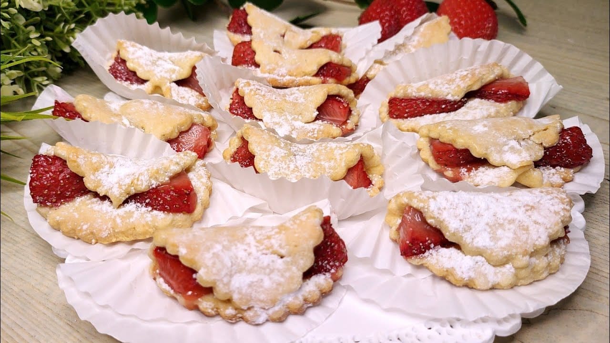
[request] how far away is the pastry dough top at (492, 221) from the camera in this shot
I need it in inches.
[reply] The camera is 11.9in from the pastry dough top at (492, 221).
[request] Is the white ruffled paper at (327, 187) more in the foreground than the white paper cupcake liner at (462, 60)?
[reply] yes
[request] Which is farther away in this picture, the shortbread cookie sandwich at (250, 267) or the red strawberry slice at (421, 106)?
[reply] That would be the red strawberry slice.
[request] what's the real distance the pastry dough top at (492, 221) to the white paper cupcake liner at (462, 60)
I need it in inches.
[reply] approx 5.0in
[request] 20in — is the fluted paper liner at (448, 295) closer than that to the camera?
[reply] yes
